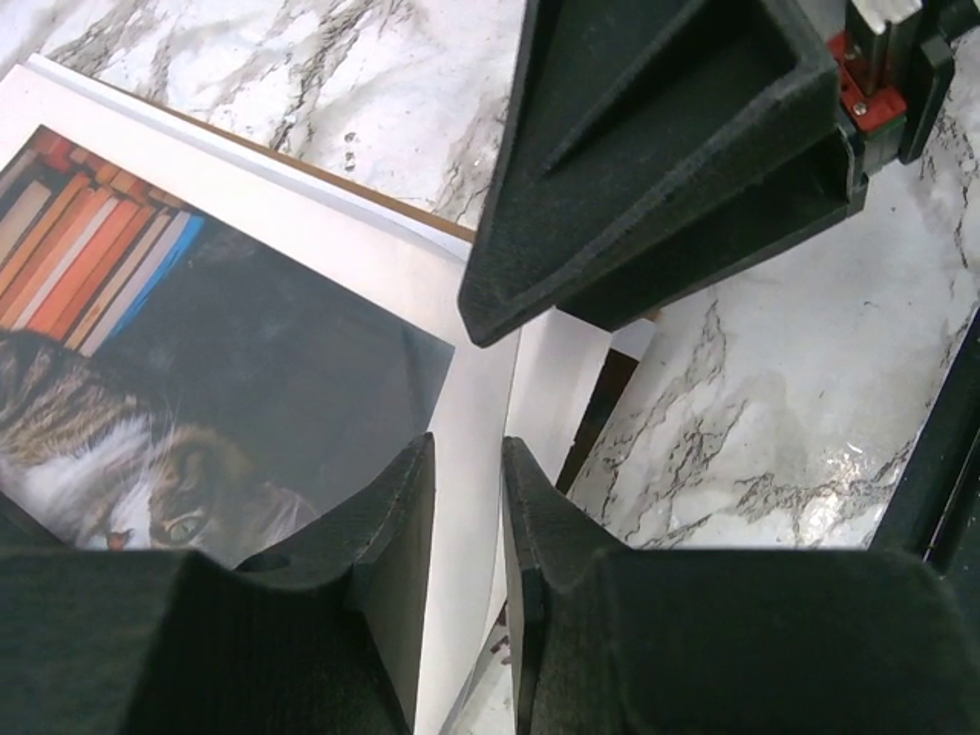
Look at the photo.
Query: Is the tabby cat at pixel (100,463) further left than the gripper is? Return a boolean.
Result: true
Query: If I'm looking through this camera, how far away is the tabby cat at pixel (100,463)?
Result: 25.1 centimetres
